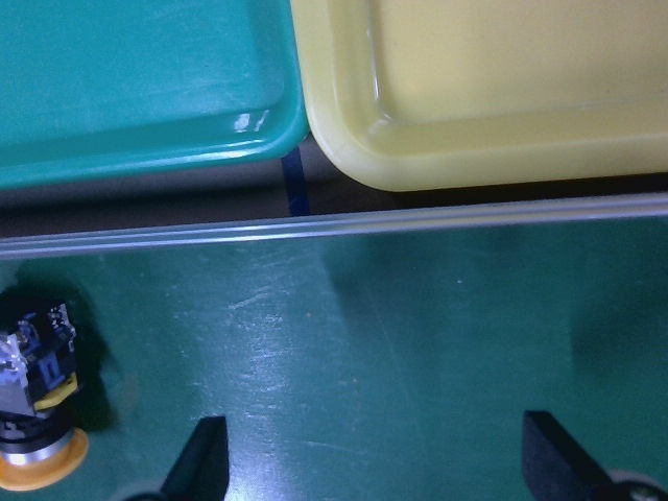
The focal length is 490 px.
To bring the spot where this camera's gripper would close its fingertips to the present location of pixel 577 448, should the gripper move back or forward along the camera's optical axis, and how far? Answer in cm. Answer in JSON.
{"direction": "back", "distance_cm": 3.9}

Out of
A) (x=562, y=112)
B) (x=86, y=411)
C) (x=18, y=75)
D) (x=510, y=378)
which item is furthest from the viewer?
(x=18, y=75)

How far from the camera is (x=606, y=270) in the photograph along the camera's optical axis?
0.492 feet

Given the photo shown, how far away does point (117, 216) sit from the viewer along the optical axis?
0.871ft

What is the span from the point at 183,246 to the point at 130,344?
2.17 inches

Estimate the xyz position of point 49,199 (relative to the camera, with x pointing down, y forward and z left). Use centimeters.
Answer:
(-2.9, 27.2, 16.1)

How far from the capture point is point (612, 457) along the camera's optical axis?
0.559 feet

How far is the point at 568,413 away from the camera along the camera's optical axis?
169 mm

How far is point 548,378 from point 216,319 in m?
0.123

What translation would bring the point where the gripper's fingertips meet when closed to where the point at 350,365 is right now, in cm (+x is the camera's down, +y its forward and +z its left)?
(-1.4, 2.3, 0.6)

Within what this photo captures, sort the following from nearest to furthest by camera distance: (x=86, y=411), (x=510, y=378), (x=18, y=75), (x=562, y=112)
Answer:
(x=510, y=378), (x=562, y=112), (x=86, y=411), (x=18, y=75)

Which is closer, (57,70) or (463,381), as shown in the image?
(463,381)

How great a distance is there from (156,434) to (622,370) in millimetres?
190

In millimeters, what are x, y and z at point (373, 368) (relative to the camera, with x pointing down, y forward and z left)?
(44, 181, -14)

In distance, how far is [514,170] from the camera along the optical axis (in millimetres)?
183

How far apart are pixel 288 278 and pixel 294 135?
0.207 ft

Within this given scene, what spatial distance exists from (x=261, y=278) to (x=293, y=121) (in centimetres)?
6.7

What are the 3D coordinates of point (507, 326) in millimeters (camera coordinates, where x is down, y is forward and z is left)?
(25, 163, -58)

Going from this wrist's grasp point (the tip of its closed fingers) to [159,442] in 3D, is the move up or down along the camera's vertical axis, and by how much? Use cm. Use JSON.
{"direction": "down", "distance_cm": 2.9}

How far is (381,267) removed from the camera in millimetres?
167

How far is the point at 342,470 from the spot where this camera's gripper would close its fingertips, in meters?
0.053

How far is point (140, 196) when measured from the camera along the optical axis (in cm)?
25.8

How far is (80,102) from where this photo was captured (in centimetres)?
24.5

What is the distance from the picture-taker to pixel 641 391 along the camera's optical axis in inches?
6.30

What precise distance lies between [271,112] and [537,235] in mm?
127

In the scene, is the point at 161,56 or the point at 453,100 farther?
the point at 161,56
